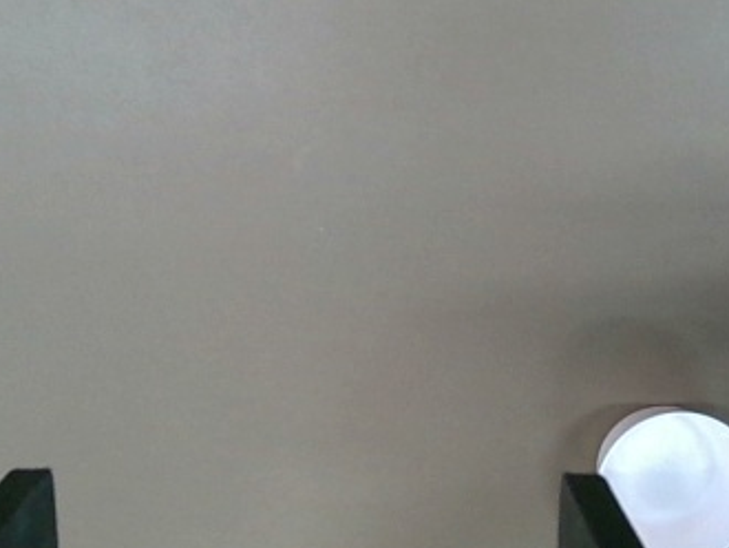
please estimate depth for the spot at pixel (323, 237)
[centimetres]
Approx. 64.4cm
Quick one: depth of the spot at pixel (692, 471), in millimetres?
Approx. 664mm
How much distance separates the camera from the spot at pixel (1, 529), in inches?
Approx. 5.3in
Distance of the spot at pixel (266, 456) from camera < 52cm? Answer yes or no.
No
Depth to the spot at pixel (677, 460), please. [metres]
Approx. 0.666m
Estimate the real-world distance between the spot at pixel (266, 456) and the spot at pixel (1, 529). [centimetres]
Approx. 55.8cm
